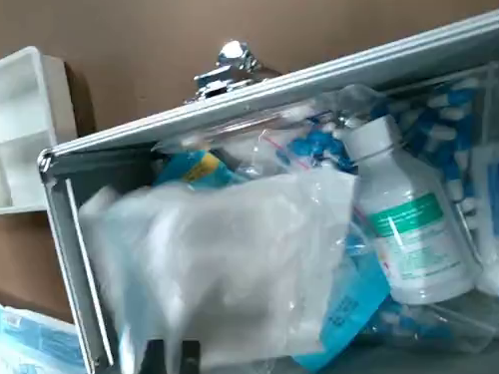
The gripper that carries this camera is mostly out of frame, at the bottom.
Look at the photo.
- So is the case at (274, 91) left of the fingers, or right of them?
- right
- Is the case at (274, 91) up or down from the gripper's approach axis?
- up
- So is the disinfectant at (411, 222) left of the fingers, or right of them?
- right
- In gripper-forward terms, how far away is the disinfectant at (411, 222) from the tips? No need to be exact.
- 4 centimeters
